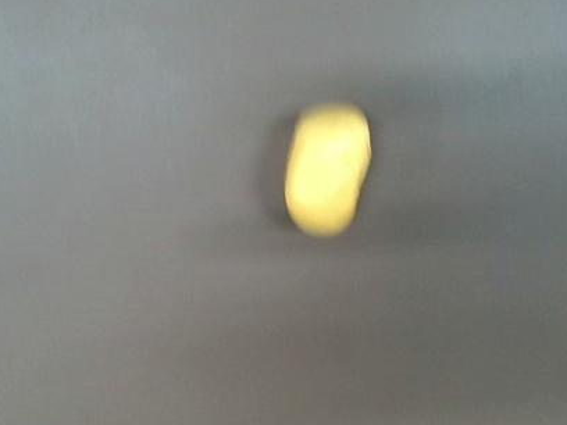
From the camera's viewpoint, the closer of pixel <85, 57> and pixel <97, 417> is pixel <85, 57>.
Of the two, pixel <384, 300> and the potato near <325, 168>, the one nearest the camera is the potato near <325, 168>.
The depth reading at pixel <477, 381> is 47.7 centimeters.
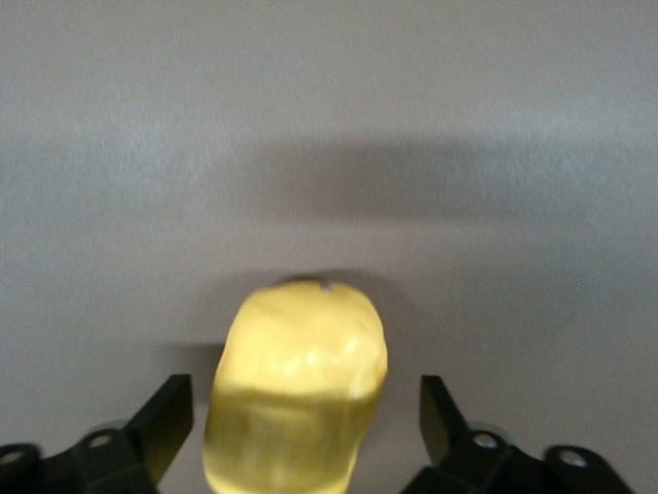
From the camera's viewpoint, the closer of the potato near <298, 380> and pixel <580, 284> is the potato near <298, 380>.
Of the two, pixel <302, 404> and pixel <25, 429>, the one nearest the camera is pixel <302, 404>.
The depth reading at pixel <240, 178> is 14.6 centimeters.
